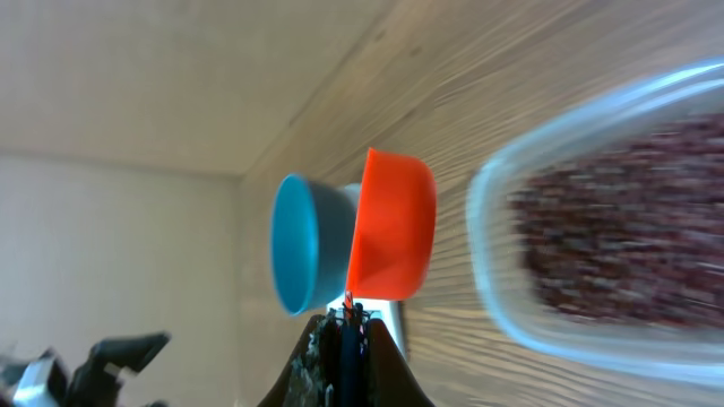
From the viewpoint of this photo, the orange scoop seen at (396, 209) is 13.2 centimetres away.
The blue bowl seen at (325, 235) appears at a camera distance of 37.5 centimetres.
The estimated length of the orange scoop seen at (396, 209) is 5.5 centimetres.
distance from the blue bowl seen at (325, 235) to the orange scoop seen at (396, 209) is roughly 25.0 centimetres
